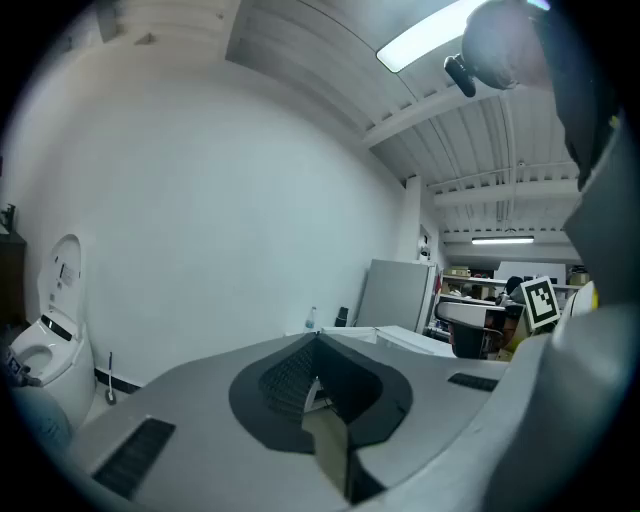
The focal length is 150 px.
Operator: How far does the spot at (389, 333) lie from the point of view of this shot (mm)? Format: JSON
Robot: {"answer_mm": 705}
Operator: how far apart the spot at (330, 286) and the spot at (284, 202)
Report lengths in mm. Format: JSON
Robot: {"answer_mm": 743}
Operator: Length of the straight line joining the spot at (389, 333) and the spot at (279, 171) (mm)? Format: JSON
Robot: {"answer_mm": 1229}
Operator: Check the photo: how much farther is the spot at (411, 145) than the spot at (279, 171) (mm)? Format: JSON
Robot: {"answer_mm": 454}
Operator: How far does the spot at (284, 202) lie from the point of view of this shot (mm)? Format: JSON
Robot: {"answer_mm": 997}
